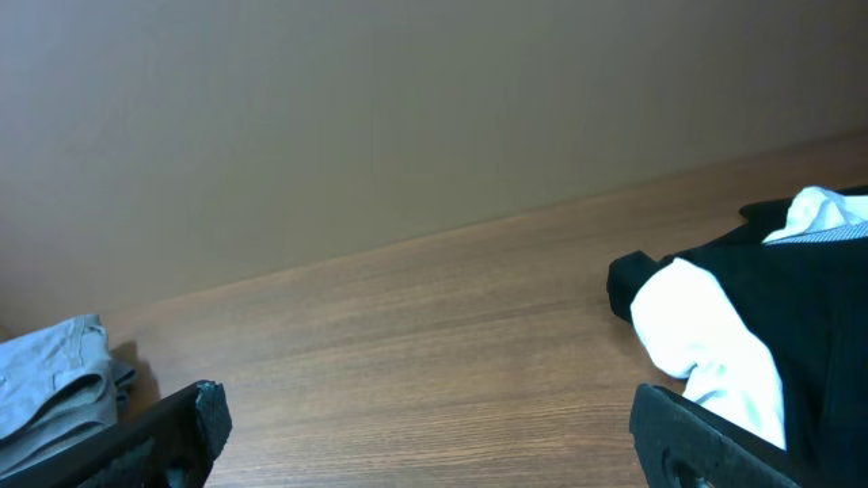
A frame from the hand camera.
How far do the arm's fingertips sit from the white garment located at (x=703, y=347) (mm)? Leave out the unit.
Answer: 261
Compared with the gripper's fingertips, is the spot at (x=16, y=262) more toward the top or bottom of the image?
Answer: top
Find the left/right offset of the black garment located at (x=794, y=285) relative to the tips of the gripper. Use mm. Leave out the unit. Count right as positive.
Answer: 266
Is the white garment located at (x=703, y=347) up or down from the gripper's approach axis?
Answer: down
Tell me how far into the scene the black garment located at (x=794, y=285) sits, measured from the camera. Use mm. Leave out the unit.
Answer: 320
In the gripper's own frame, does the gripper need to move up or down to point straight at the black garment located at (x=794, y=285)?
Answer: down
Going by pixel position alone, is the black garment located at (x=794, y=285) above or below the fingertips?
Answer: above
